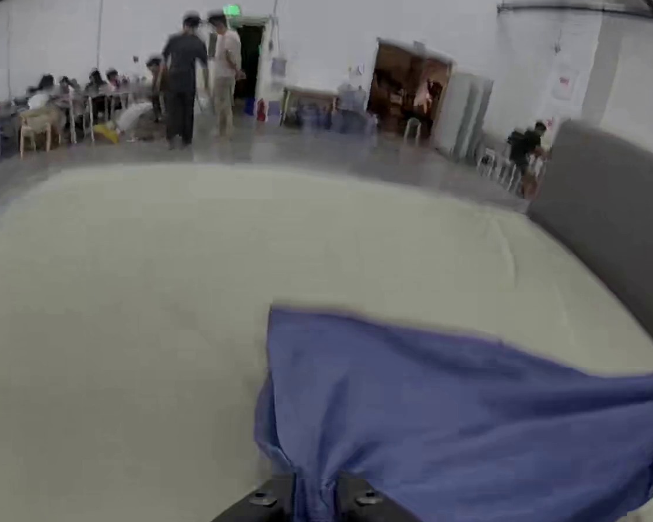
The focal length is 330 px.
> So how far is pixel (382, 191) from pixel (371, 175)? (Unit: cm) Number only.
258.6
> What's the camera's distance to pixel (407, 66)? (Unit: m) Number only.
6.417
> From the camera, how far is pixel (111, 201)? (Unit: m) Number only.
0.800
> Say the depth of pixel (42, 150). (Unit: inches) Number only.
143.8
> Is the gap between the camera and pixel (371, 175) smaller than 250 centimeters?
No
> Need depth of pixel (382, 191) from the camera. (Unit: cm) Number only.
113.9
